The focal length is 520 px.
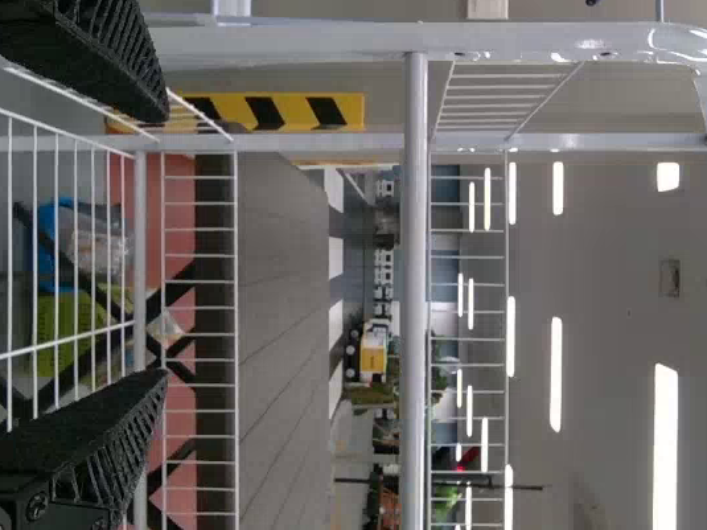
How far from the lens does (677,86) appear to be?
4.627 ft

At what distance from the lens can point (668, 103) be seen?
141.7 centimetres

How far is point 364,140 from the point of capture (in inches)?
20.18

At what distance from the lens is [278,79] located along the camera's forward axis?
155.0 cm
